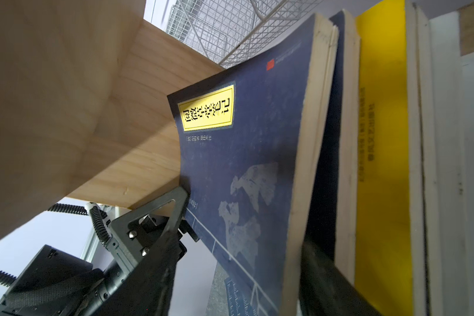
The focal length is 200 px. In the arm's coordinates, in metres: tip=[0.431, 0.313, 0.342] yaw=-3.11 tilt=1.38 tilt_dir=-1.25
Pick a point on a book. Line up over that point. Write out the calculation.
Book: at (250, 116)
Where the gripper would land: (250, 254)
Error right in the picture ≈ 0.027 m
Error up in the picture ≈ 0.063 m
Picture right, in the arm's axes = (cos(yaw), sin(yaw)) = (cos(-3.11), sin(-3.11)) = (-1.000, -0.032)
Picture up, in the arm's axes = (-sin(yaw), cos(yaw)) = (0.032, -1.000)
Move = error right × picture right + error up × picture up = 0.027 × (-1.000, -0.032) + 0.063 × (0.032, -1.000) = (-0.025, -0.064) m
New position = tip + move = (0.431, 0.313) + (-0.025, -0.064) = (0.406, 0.249) m
Distance to move = √((-0.025)² + (-0.064)²) = 0.069 m
Lined up before moving (within 0.02 m)? 0.069 ≥ 0.02, so no
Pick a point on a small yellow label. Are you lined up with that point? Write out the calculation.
Small yellow label: at (207, 111)
Where the gripper would land: (250, 254)
Error right in the picture ≈ -0.018 m
Error up in the picture ≈ 0.108 m
Picture right, in the arm's axes = (cos(yaw), sin(yaw)) = (cos(-3.11), sin(-3.11)) = (-1.000, -0.032)
Picture up, in the arm's axes = (-sin(yaw), cos(yaw)) = (0.032, -1.000)
Move = error right × picture right + error up × picture up = -0.018 × (-1.000, -0.032) + 0.108 × (0.032, -1.000) = (0.021, -0.107) m
New position = tip + move = (0.431, 0.313) + (0.021, -0.107) = (0.452, 0.206) m
Distance to move = √(0.021² + (-0.107)²) = 0.109 m
Lined up (within 0.02 m)? 0.109 ≥ 0.02, so no
